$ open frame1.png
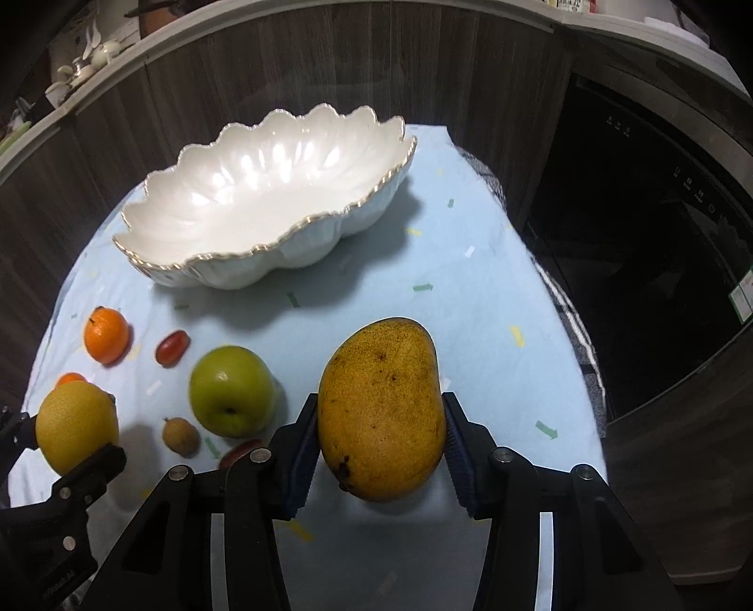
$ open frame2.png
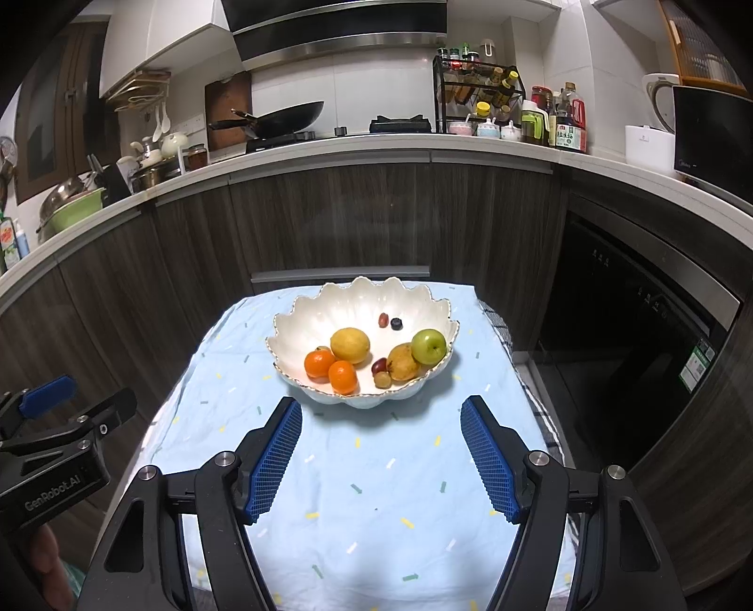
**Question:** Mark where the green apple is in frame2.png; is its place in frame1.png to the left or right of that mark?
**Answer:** Left

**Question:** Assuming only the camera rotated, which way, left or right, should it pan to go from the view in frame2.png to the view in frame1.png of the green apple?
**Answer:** Right

